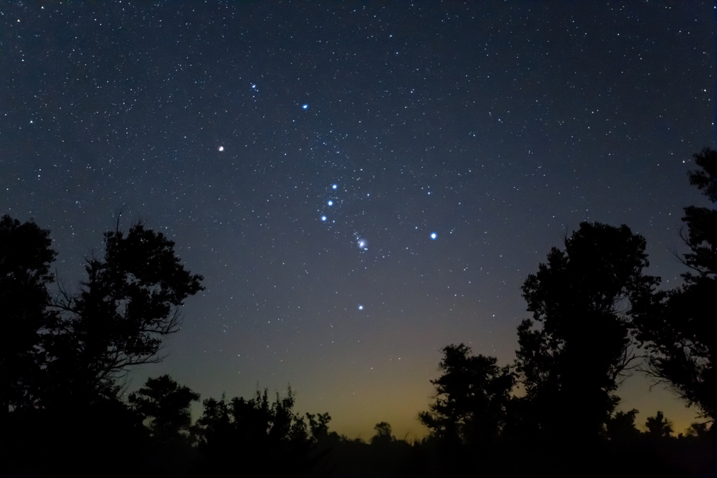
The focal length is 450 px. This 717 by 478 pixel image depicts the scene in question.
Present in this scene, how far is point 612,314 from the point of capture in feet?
81.5

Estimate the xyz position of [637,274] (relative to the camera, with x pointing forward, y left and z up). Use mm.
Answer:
(25062, -15358, -1977)

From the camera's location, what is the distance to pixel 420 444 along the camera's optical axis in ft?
144

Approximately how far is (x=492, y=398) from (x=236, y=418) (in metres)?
32.9

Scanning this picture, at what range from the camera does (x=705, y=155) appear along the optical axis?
19.4 m

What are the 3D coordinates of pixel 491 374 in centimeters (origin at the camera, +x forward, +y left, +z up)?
(4325, -1265, -1289)

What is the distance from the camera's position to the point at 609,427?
178 feet

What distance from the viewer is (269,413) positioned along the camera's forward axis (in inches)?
610

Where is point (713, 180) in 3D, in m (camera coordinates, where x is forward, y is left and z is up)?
(19.20, -14.98, 2.45)

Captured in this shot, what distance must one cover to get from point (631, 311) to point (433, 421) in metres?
25.8

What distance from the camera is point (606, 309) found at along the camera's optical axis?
25250 mm

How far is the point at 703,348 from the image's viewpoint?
20.0 metres

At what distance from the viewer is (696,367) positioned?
2022 centimetres

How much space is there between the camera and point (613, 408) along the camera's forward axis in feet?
82.7
